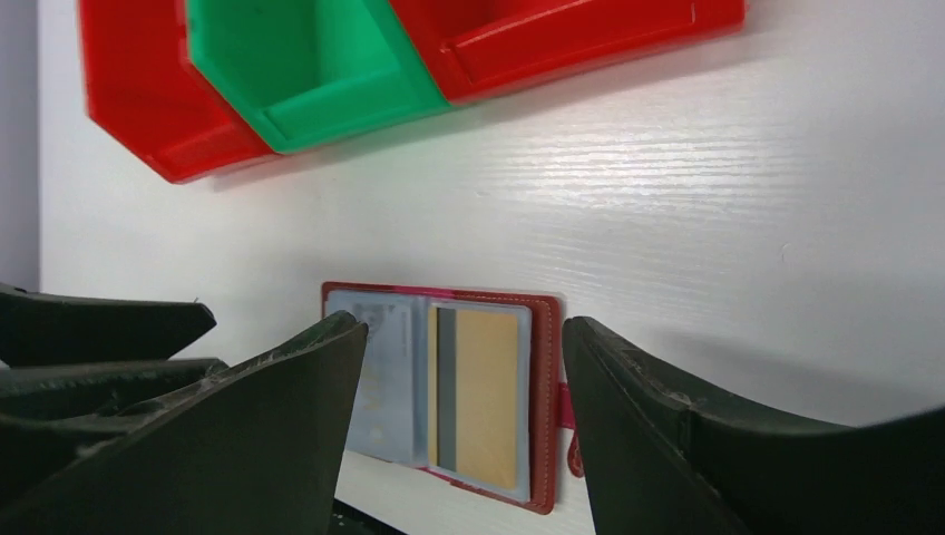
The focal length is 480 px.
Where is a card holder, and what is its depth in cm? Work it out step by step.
Position in the image: (454, 417)
Endpoints: (433, 474), (444, 288)
Span in the image = sqrt((444 - 433)^2 + (474 - 288)^2) = 186 px
Actual span ≈ 10.2 cm
Distance from the camera = focal length * actual span / span in the image = 480 * 10.2 / 186 = 26.3 cm
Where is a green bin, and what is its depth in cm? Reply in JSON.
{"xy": [310, 61], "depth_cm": 29.2}
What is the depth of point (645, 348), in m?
0.210
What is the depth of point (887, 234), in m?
0.166
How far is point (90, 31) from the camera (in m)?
0.300
